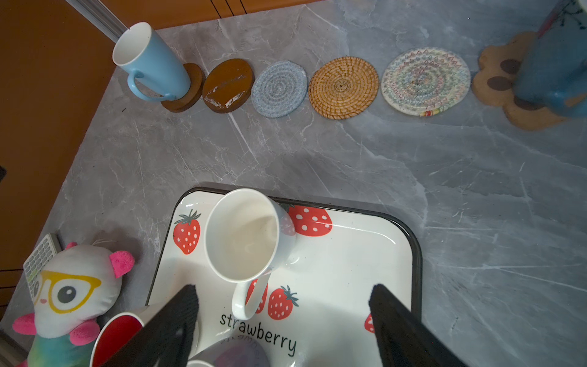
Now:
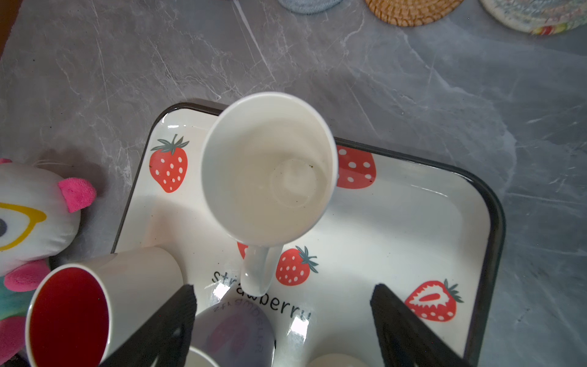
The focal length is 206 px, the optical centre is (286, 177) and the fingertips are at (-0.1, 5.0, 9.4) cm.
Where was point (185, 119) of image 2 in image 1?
[197, 198]
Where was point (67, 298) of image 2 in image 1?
[117, 342]
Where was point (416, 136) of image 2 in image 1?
[357, 192]
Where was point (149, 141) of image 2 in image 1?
[173, 217]
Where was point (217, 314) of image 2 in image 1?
[223, 345]
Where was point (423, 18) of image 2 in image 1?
[350, 113]
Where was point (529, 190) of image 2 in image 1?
[440, 223]
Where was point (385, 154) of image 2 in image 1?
[334, 208]
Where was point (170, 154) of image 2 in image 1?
[187, 225]
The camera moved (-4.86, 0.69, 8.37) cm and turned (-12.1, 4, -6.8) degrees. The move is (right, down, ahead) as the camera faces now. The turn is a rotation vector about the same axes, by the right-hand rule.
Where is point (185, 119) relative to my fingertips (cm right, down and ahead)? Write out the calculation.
Same point in image 1: (197, 198)
Lens distortion: small, but non-square pixels can throw off triangulation
Depth ≈ 24.4 cm
Right of the camera ≈ -12.0 cm
Down from the camera ≈ -6.5 cm
Offset = (right, down, depth) - fingertips = (-12.0, -6.5, 24.4) - (-0.1, 5.0, 9.4) = (-11.9, -11.5, 15.0) cm
Would closing now pinch that exact spot? no
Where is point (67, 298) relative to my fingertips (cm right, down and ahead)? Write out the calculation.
Same point in image 1: (117, 342)
Lens distortion: small
Corrected for the turn = (117, 342) rotated by (12.1, -4, 6.8) degrees = (100, 268)
Parallax in x = 100 - 67 = 33 px
Pixels from centre = 100 - 286 = -186 px
Depth = (focal length × move right - pixels from centre × move ahead) / parallax = (206 × (-4.86) - (-186) × 8.37) / 33 = (-1001.16 - (-1556.82)) / 33 = 555.66 / 33 = 16.8 cm
Right of the camera ≈ -17.9 cm
Down from the camera ≈ 9.2 cm
Offset = (right, down, depth) - fingertips = (-17.9, 9.2, 16.8) - (-0.1, 5.0, 9.4) = (-17.8, 4.2, 7.4) cm
Would closing now pinch that exact spot? no
